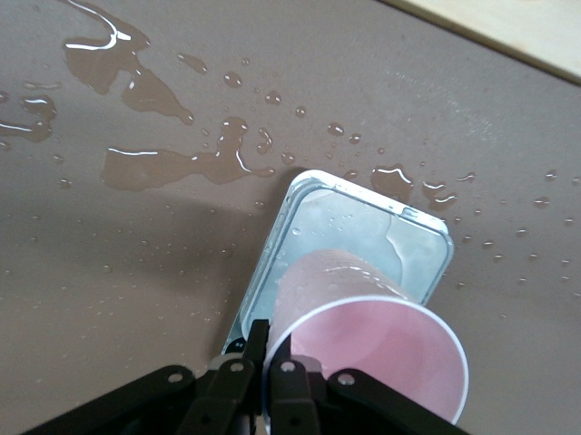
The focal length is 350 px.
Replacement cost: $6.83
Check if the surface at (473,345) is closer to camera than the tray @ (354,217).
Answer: No
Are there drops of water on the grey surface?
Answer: Yes, there are drops and small puddles of water on the grey surface.
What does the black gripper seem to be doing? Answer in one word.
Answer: Grasping
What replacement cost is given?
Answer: The replacement cost given is $6.83.
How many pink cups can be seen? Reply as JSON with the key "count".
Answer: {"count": 1}
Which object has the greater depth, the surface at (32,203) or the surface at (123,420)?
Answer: The surface at (32,203)
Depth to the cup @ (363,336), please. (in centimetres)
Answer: 19.7 centimetres
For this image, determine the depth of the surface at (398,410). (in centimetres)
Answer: 9.6 centimetres
